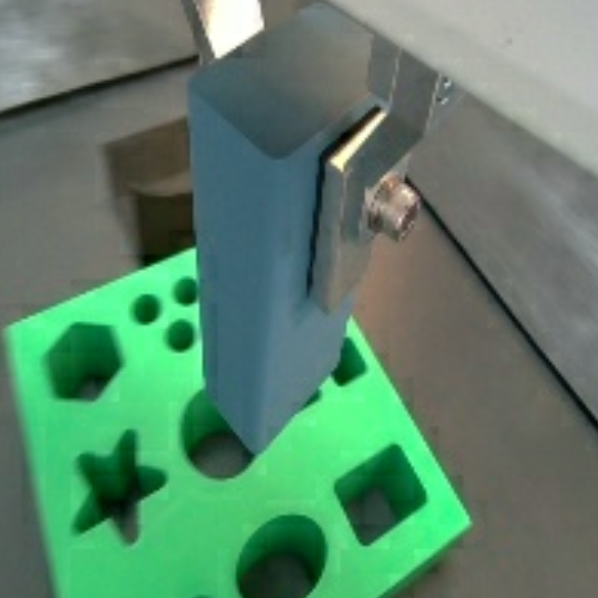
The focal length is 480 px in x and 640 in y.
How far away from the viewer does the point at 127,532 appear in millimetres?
306

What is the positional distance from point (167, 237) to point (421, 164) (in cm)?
27.7

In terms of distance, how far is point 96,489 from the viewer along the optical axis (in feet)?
1.00

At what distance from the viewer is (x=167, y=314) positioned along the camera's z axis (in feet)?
1.12

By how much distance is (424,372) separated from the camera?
41.1cm

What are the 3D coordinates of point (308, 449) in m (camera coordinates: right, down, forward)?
(0.006, 0.072, 0.306)

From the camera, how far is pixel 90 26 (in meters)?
0.53

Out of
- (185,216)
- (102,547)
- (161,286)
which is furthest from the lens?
(185,216)

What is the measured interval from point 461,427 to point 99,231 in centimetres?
34.4

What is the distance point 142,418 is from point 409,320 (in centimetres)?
24.5

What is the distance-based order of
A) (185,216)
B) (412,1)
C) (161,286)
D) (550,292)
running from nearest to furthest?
(412,1)
(161,286)
(185,216)
(550,292)

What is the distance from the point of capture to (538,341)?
1.432 ft

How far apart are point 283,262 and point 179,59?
1.692ft

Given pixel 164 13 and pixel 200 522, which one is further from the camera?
pixel 164 13

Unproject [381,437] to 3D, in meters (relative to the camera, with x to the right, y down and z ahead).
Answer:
(0.054, 0.068, 0.318)

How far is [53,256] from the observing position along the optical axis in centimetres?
41.8

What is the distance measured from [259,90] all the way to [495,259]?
39.4cm

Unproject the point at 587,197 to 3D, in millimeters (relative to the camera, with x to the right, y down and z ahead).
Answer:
(248, -65, 439)

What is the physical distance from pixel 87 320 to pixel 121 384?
0.163 feet

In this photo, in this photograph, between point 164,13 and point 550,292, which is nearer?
point 550,292

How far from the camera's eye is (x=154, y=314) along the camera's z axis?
358 millimetres

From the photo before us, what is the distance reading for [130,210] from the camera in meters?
0.45

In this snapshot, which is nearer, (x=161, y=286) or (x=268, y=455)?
(x=268, y=455)
